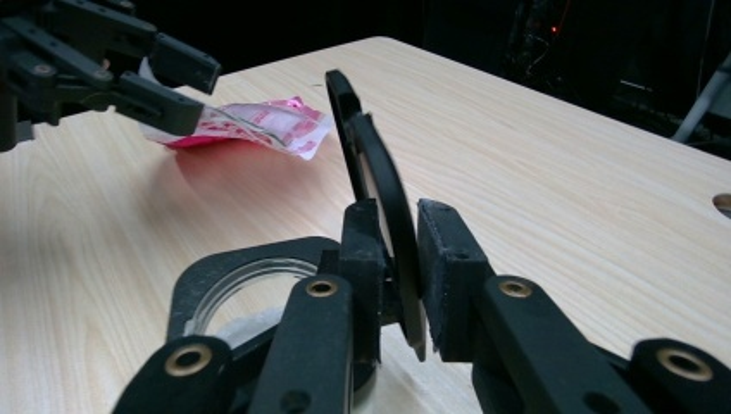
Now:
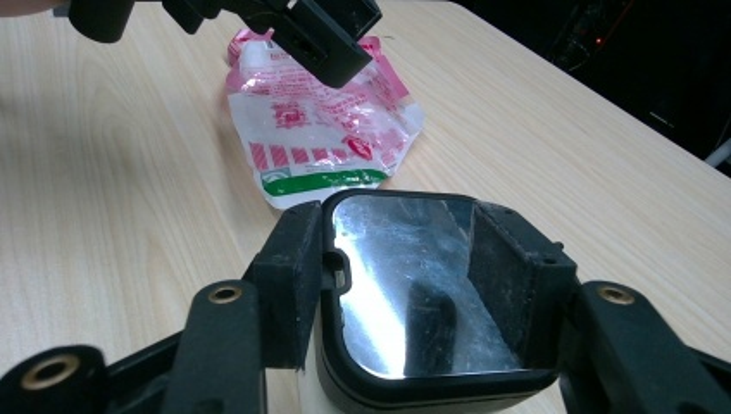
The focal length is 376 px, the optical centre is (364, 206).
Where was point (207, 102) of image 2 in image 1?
[145, 187]
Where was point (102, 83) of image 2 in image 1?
[50, 193]
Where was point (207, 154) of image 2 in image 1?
[143, 235]
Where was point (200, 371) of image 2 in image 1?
on the gripper
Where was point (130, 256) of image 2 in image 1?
[70, 344]
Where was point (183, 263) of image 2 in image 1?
[119, 339]
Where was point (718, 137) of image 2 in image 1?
[696, 86]
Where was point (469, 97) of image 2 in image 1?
[395, 122]
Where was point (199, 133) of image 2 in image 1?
[136, 218]
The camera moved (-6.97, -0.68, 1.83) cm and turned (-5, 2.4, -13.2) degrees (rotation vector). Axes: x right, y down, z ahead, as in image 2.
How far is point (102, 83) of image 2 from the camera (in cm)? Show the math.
In image 1: (50, 193)
Lens distortion: small
Corrected for the turn = (50, 193) rotated by (5, -2.4, 13.2) degrees = (33, 82)
Shift in x = 33 - 102 = -69 px
Pixels from centre = 33 - 364 = -331 px
Depth = (focal length * move right - pixels from centre * move ahead) / shift = (376 * (-6.97) - (-331) * 1.83) / (-69) = (-2620.72 - (-605.73)) / (-69) = -2014.99 / (-69) = 29.2 cm
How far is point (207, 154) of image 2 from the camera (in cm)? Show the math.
In image 1: (143, 235)
Lens distortion: small
Corrected for the turn = (143, 235) rotated by (5, -2.4, 13.2) degrees = (124, 148)
Shift in x = 124 - 207 = -83 px
Pixels from centre = 124 - 364 = -240 px
Depth = (focal length * move right - pixels from centre * move ahead) / shift = (376 * (-6.97) - (-240) * 1.83) / (-83) = (-2620.72 - (-439.2)) / (-83) = -2181.52 / (-83) = 26.3 cm
